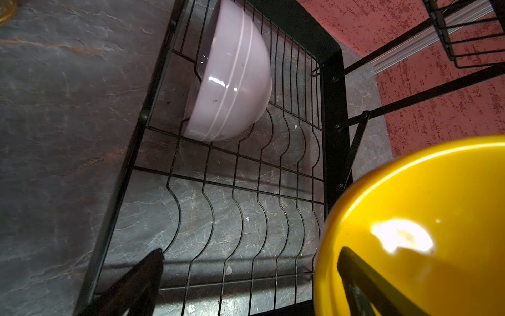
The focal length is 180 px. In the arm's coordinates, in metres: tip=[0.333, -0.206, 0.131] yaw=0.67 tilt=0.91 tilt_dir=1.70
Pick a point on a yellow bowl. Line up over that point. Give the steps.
Yellow bowl: pixel (423, 218)
Spot straight below the gripper: (186, 236)
Offset right in the image ≈ 0.090 m
Offset up in the image ≈ 0.018 m
Image right, in the arm's axes = (cos(yaw), sin(yaw)) = (cos(0.67), sin(0.67)) = (0.784, 0.621)
Image up, in the arm's axes = (-sin(yaw), cos(yaw)) = (-0.621, 0.784)
Move = offset right × image right + offset up × image up = 0.090 × (0.784, 0.621) + 0.018 × (-0.621, 0.784) = (0.059, 0.070) m
Target = tip + move = (0.333, -0.206) + (0.059, 0.070) = (0.392, -0.136) m
Distance to move = √(0.059² + 0.070²) = 0.092 m
Lined up already (within 0.02 m)? 0.092 ≥ 0.02, so no
